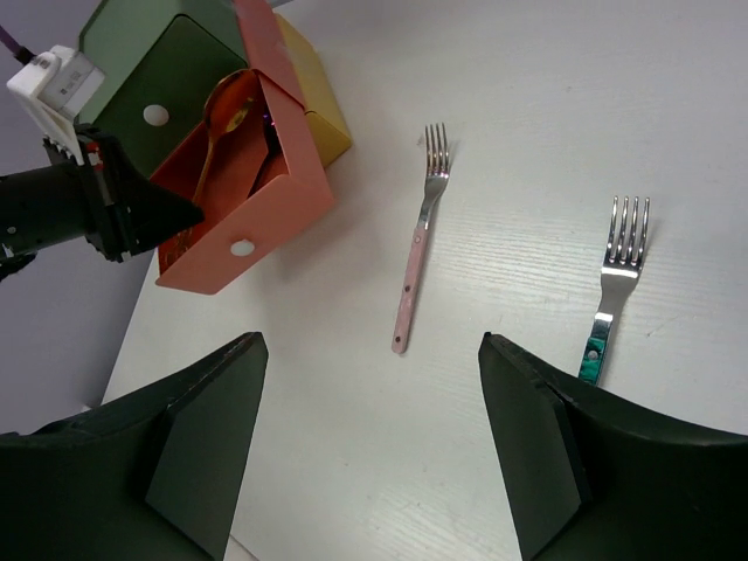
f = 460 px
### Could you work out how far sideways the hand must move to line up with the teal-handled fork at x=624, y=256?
The sideways correction needed to align the end effector with the teal-handled fork at x=624, y=256 is 17.5 cm to the right.

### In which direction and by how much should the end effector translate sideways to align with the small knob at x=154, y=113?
I need to move sideways to line up with the small knob at x=154, y=113, and the move is 19.8 cm to the left.

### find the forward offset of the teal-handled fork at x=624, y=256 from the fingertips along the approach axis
Depth-wise, along the approach, the teal-handled fork at x=624, y=256 lies in front of the fingers by 13.8 cm.

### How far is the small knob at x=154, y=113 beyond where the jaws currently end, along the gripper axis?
The approach depth from the fingertips to the small knob at x=154, y=113 is about 30.2 cm.

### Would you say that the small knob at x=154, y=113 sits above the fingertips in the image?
Yes.

